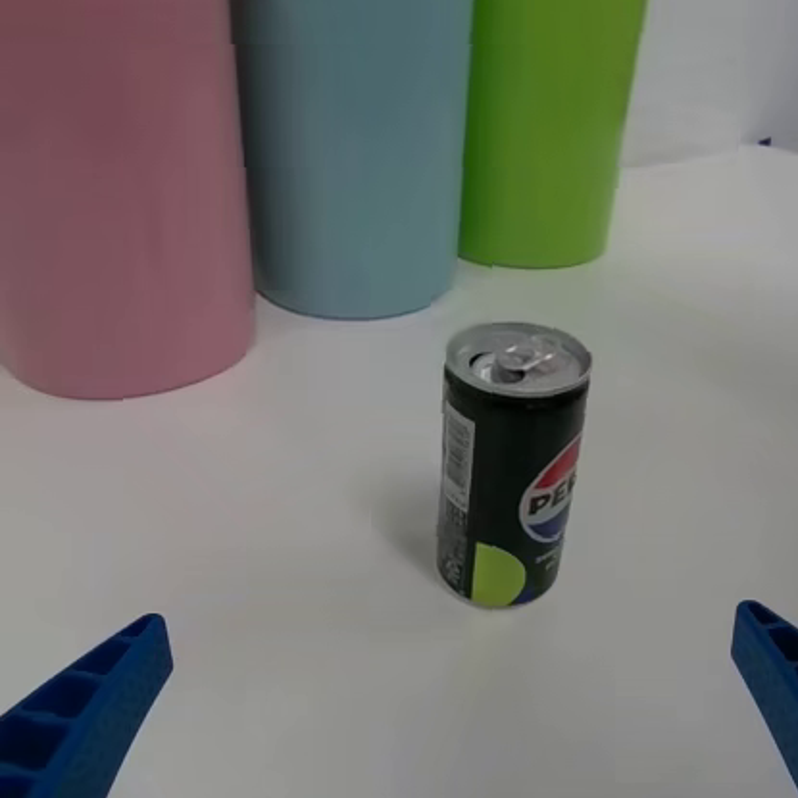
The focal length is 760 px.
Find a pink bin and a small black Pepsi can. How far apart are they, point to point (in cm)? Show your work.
Pink bin: at (110, 156), depth ≈ 35.8 cm
Small black Pepsi can: at (512, 468), depth ≈ 26.5 cm
Gap across the image ≈ 23.3 cm
Depth gap = 35.8 - 26.5 = 9.3 cm
Distance = sqrt(gap across the image^2 + depth gap^2) = sqrt(23.3^2 + 9.3^2) = 25.1 cm
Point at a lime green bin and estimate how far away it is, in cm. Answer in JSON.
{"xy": [552, 95], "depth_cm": 53.2}
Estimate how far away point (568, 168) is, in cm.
56.5
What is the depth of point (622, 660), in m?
0.28
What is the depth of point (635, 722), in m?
0.26
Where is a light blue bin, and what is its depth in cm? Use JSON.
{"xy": [358, 120], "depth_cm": 44.5}
